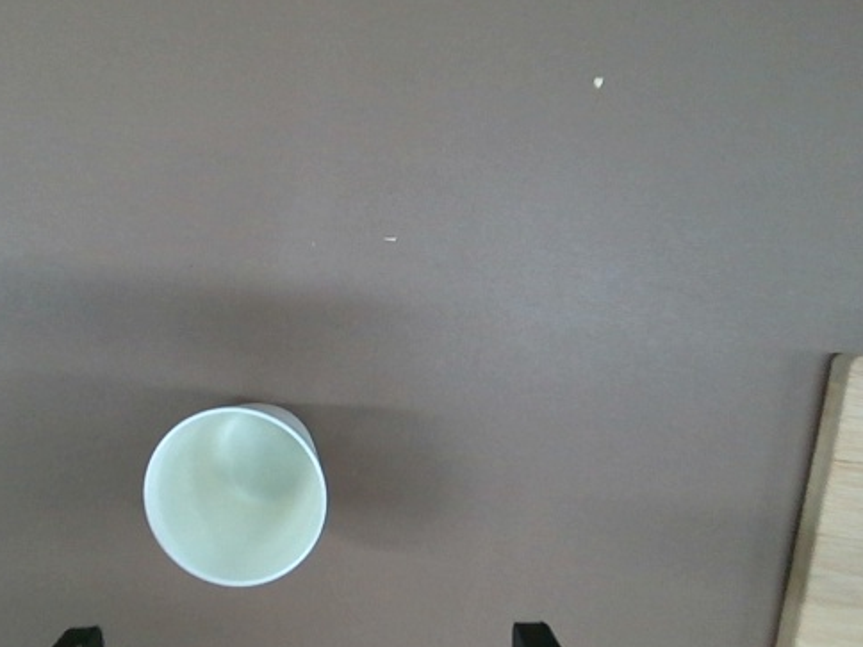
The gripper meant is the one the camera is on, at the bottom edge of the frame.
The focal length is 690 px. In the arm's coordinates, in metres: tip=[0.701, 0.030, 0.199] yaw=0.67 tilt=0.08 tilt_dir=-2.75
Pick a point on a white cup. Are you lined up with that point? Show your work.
White cup: at (232, 480)
Where the gripper would land: (358, 462)
Gap right in the image ≈ -0.066 m
Gap up in the image ≈ -0.010 m
Image right, in the arm's axes = (cos(yaw), sin(yaw)) = (cos(0.67), sin(0.67)) = (0.784, 0.621)
Image up, in the arm's axes = (-sin(yaw), cos(yaw)) = (-0.621, 0.784)
Move = gap right × image right + gap up × image up = -0.066 × (0.784, 0.621) + (-0.010) × (-0.621, 0.784) = (-0.046, -0.049) m
Goal = tip + move = (0.701, 0.030) + (-0.046, -0.049) = (0.655, -0.019) m
Distance to move = √((-0.046)² + (-0.049)²) = 0.067 m
Lined up (within 0.02 m)? 0.067 ≥ 0.02, so no
